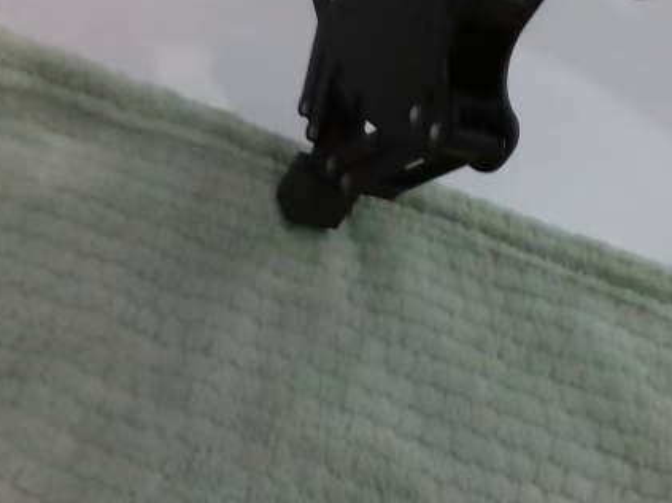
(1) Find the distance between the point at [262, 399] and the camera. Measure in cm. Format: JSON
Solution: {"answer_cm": 26.9}
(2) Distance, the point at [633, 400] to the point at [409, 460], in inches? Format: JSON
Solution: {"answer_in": 2.9}
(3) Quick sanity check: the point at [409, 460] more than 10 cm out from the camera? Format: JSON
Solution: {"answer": true}
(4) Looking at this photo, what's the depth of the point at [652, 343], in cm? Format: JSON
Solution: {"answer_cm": 31.0}
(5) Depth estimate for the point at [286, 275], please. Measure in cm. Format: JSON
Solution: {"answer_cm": 29.4}
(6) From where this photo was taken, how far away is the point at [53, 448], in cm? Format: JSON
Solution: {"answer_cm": 24.8}
